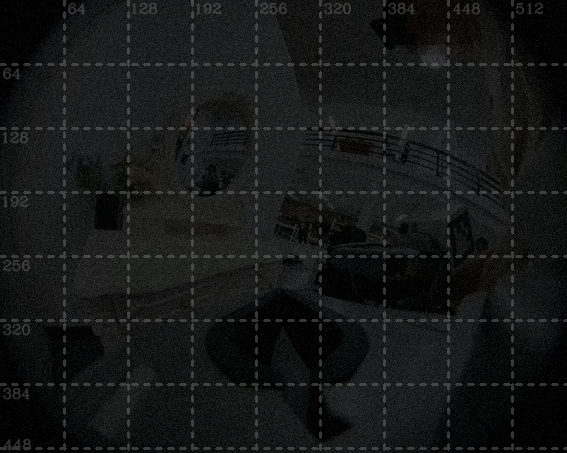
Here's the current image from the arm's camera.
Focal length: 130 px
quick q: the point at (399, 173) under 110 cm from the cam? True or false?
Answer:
False
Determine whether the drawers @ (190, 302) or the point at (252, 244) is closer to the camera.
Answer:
drawers @ (190, 302)
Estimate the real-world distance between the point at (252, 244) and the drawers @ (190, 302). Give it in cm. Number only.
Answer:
52
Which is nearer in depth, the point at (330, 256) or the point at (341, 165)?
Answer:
point at (330, 256)
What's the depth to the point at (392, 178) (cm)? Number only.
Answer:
241
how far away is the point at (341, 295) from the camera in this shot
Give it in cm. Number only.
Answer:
115
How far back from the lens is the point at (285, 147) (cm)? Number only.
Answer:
120
